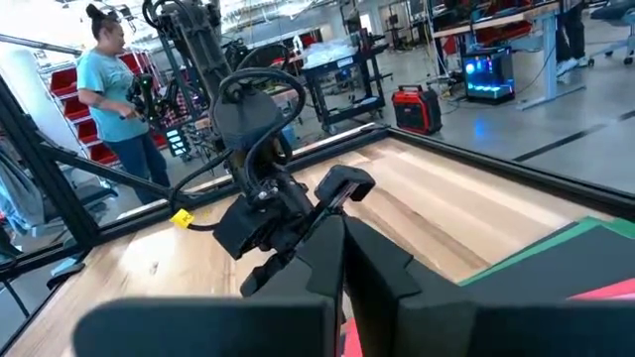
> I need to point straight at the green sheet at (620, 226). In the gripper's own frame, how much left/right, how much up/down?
right: 285 millimetres, down: 97 millimetres
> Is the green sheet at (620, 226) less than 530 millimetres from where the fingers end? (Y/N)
Y
